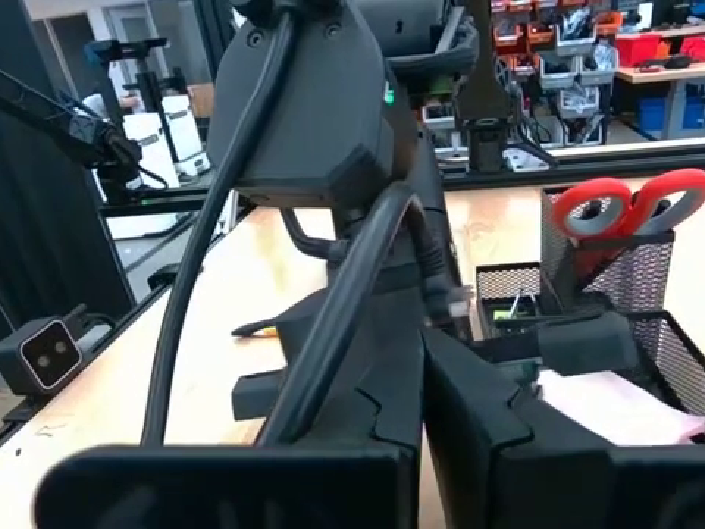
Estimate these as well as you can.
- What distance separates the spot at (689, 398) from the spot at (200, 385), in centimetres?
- approximately 31.6 centimetres
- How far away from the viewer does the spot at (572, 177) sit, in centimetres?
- approximately 63.3 centimetres
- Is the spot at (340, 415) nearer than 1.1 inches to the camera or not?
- no
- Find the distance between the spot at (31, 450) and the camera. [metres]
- approximately 0.321 metres
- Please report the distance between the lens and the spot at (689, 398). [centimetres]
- approximately 24.9 centimetres
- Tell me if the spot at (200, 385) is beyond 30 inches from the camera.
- no
